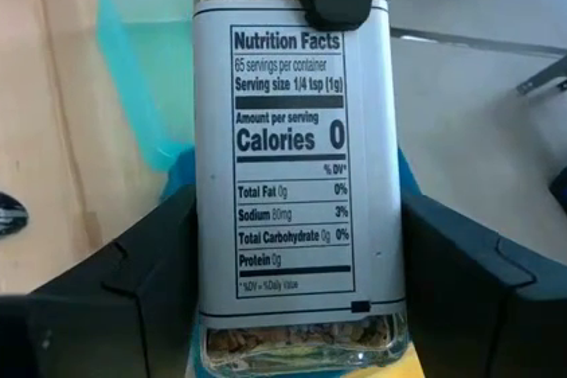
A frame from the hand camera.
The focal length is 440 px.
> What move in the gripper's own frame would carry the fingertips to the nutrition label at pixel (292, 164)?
left by 0.004 meters / up by 0.019 meters / back by 0.015 meters
